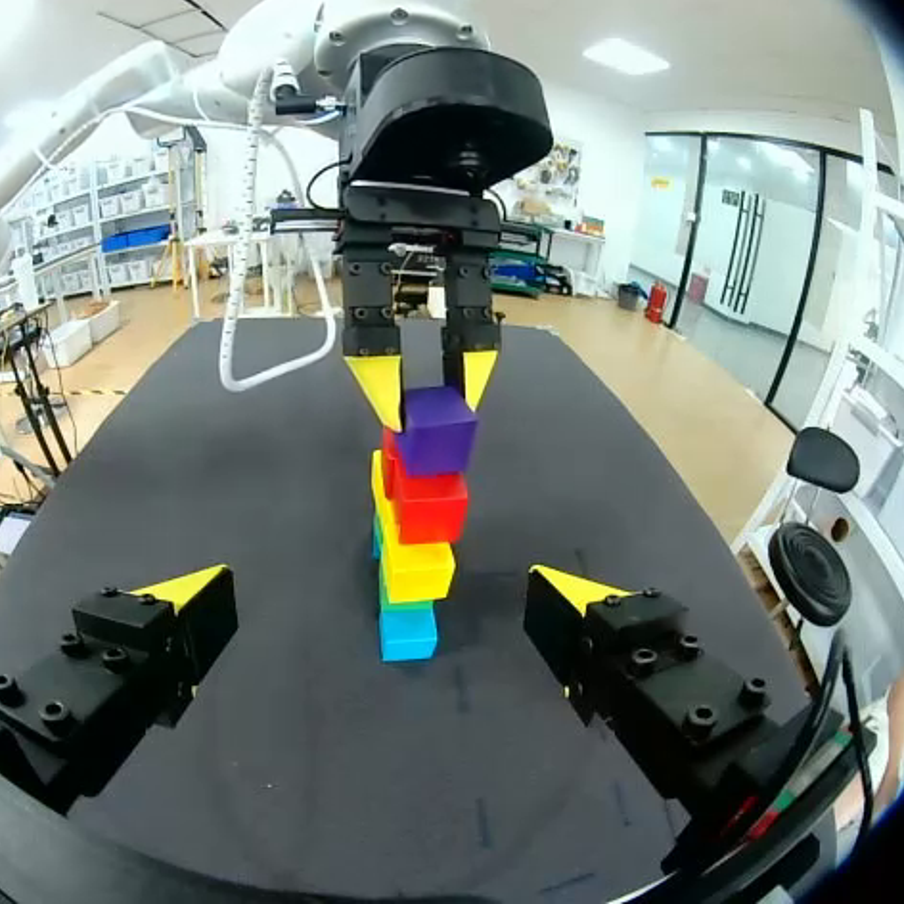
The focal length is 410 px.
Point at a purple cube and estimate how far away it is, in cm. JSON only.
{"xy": [441, 424], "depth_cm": 17.6}
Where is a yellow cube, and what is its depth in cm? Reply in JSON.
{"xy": [418, 573], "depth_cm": 18.3}
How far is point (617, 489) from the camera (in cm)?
36.0
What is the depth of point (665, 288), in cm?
356.4
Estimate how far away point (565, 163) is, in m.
3.438
